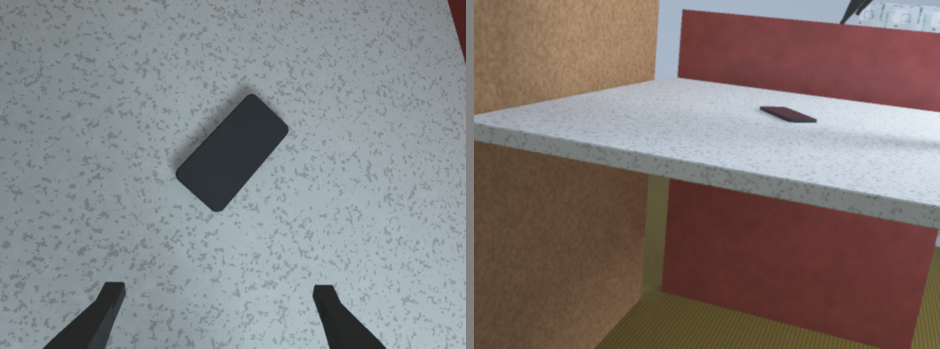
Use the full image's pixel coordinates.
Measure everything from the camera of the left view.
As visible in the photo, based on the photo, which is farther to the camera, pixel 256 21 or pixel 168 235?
pixel 256 21

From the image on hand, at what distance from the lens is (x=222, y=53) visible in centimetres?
39.7

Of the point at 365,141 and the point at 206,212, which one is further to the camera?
the point at 365,141

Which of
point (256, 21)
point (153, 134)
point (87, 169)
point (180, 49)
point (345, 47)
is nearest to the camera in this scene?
point (87, 169)

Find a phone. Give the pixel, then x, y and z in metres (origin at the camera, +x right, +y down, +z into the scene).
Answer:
(232, 153), at (0.000, -0.025, 0.370)

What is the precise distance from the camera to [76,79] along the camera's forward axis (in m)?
0.35

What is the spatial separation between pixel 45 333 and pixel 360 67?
0.51m

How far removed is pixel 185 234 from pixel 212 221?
34mm

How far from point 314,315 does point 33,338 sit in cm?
30.2

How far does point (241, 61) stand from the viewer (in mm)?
402

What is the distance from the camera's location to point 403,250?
41.9 cm

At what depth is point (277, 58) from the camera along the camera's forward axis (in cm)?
41.7

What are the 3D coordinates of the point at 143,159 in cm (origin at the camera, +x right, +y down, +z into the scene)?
(-10.2, -1.7, 35.0)

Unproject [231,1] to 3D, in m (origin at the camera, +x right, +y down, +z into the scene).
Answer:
(-0.002, -0.232, 0.413)

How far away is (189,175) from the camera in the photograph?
1.157ft

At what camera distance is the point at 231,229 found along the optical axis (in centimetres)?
36.3

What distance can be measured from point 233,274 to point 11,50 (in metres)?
0.35

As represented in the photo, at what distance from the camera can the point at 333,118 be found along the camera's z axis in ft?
1.39
